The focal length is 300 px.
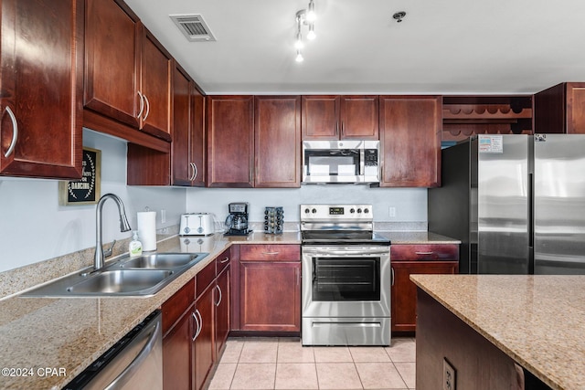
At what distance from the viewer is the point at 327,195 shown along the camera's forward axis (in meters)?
3.18

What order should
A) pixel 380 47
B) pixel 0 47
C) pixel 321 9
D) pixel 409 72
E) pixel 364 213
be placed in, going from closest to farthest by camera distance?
pixel 0 47
pixel 321 9
pixel 380 47
pixel 409 72
pixel 364 213

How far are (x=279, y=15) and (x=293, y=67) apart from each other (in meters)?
0.69

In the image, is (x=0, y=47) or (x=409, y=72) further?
(x=409, y=72)

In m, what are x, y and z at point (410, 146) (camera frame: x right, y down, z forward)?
(1.14, -0.47, 2.87)

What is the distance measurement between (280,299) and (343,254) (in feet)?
2.23

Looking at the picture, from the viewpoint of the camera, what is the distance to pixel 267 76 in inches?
102

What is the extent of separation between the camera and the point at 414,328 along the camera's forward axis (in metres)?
2.61

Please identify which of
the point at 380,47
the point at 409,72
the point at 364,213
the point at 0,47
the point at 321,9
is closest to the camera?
the point at 0,47

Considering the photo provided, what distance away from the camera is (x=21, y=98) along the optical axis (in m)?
0.90

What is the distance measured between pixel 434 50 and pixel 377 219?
168cm

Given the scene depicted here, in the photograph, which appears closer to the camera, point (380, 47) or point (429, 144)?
point (380, 47)

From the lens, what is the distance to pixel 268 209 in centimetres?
304

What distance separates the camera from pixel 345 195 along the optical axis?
3178mm

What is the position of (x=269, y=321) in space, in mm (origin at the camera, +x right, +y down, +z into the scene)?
(-203, 1101, 2592)

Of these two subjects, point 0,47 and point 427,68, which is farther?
point 427,68

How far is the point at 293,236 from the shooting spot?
9.37 ft

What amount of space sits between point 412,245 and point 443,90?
157 cm

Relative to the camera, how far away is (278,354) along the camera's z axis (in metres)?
2.39

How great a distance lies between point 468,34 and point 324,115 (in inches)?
51.3

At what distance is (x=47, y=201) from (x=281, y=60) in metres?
1.74

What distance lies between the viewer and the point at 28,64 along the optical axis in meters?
0.92

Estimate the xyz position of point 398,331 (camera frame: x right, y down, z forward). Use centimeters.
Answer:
(94, 120, 261)
